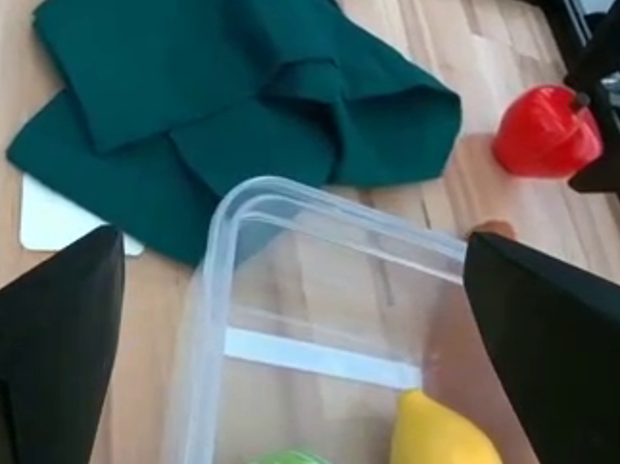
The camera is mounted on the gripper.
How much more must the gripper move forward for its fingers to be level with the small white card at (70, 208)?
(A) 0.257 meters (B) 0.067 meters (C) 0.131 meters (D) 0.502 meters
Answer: (C)
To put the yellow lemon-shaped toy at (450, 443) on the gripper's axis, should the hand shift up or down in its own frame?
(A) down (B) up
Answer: (A)
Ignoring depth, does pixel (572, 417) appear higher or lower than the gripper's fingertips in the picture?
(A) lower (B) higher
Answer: (A)
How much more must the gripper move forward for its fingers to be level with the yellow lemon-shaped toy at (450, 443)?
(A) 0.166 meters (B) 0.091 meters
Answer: (B)
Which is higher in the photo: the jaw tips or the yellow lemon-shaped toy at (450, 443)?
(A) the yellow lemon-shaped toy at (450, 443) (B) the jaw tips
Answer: (B)
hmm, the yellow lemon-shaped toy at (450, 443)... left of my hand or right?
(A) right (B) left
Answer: (A)
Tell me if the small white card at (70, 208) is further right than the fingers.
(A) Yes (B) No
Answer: (B)
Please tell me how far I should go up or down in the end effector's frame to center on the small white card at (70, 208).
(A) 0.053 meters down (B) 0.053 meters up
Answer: (A)
